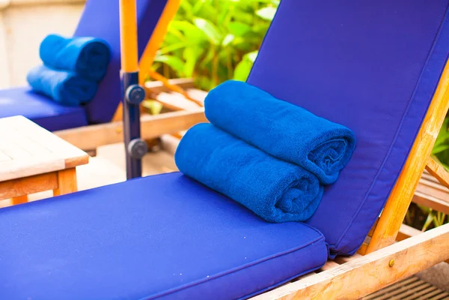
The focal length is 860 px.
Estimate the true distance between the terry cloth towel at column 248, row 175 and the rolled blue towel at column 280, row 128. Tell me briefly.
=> Close to 0.12 m.
